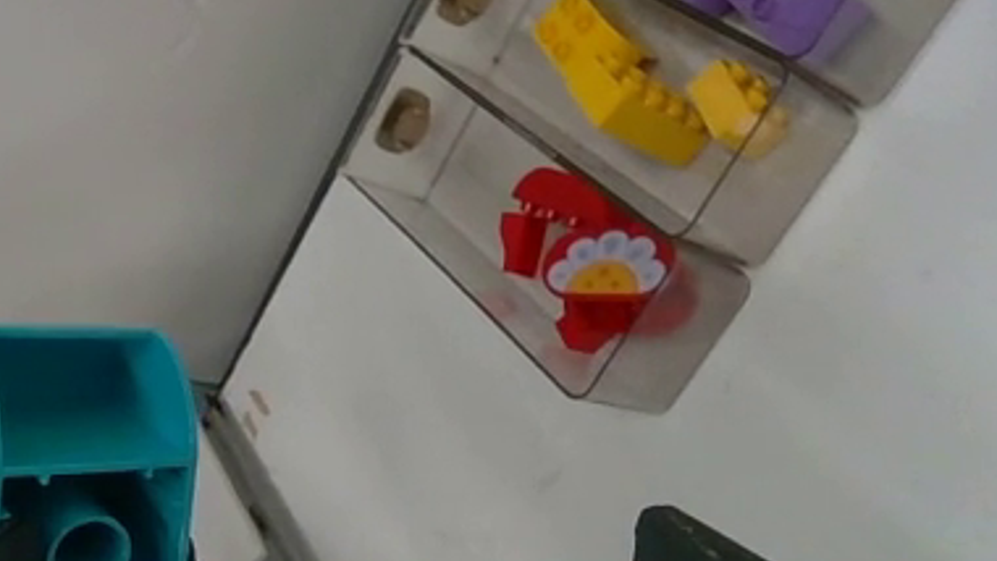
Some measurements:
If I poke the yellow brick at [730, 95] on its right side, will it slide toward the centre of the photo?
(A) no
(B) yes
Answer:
(B) yes
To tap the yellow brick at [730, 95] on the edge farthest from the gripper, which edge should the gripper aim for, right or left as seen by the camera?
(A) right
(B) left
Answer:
(A) right
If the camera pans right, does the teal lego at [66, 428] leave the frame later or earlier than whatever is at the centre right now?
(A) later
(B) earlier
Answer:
(B) earlier
